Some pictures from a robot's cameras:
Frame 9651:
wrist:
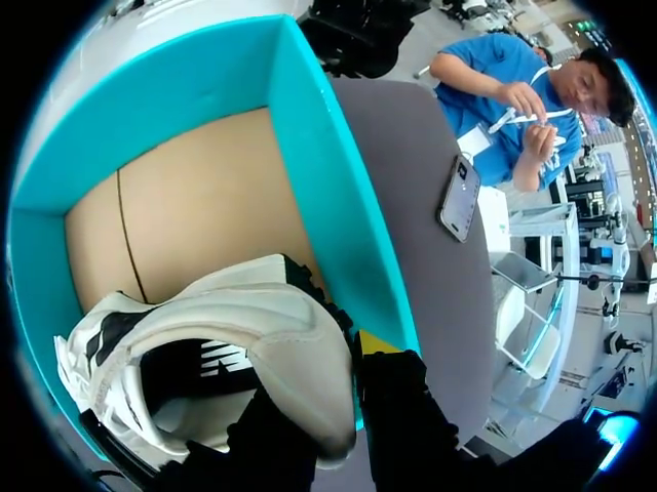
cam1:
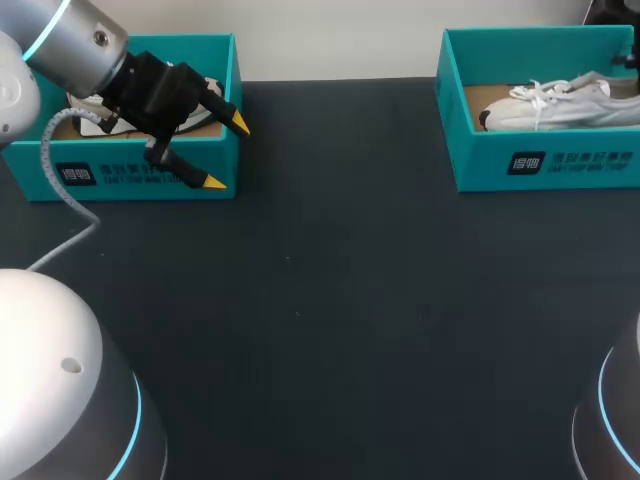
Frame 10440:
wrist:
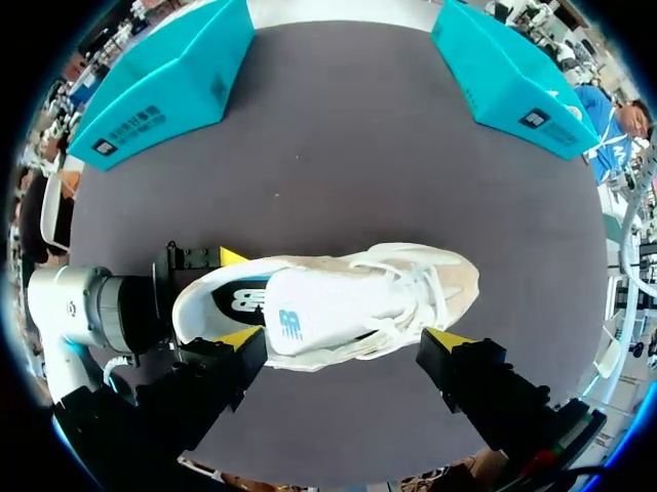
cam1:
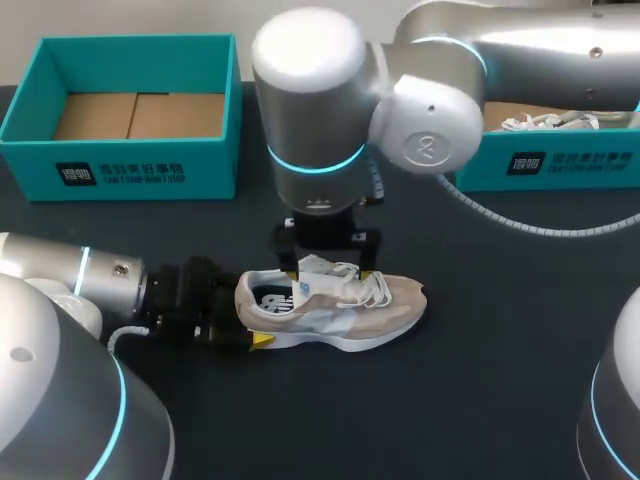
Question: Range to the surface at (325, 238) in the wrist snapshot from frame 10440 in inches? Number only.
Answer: 9.5

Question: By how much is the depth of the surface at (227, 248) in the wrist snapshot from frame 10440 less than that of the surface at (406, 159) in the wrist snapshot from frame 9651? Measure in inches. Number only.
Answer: 1.8

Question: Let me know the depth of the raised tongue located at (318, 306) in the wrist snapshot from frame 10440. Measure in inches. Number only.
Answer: 5.9

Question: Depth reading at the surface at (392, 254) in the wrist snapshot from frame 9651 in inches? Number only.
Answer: 4.4

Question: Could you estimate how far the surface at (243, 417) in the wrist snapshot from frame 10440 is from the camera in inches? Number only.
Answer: 8.6

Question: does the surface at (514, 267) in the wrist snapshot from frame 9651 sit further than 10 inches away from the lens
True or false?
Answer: True

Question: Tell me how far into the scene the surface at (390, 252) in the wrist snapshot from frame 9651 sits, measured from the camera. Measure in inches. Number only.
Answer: 4.3

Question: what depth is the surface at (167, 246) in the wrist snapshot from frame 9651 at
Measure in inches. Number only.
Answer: 6.8

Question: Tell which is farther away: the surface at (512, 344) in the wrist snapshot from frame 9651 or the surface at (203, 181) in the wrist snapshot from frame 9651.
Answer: surface at (512, 344) in the wrist snapshot from frame 9651

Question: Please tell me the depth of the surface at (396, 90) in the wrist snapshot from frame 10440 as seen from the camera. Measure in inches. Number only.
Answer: 10.4

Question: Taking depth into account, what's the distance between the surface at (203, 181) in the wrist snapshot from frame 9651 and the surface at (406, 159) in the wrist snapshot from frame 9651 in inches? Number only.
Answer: 10.3

